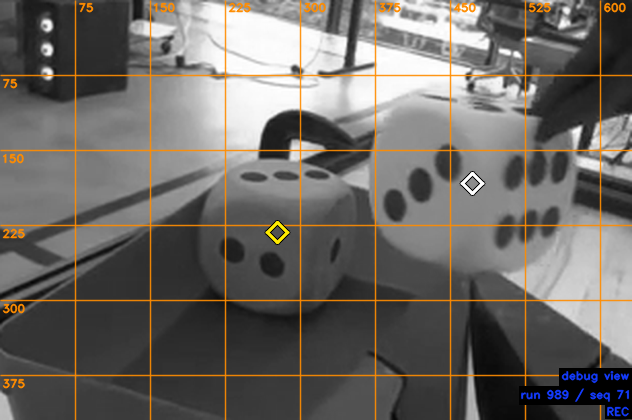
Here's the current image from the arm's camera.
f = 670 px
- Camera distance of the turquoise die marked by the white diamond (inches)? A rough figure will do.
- Roughly 12 inches
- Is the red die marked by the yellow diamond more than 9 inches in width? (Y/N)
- N
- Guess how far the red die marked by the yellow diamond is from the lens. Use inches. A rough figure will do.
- Roughly 16 inches
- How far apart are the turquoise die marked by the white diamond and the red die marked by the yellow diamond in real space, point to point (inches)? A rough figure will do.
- Roughly 6 inches
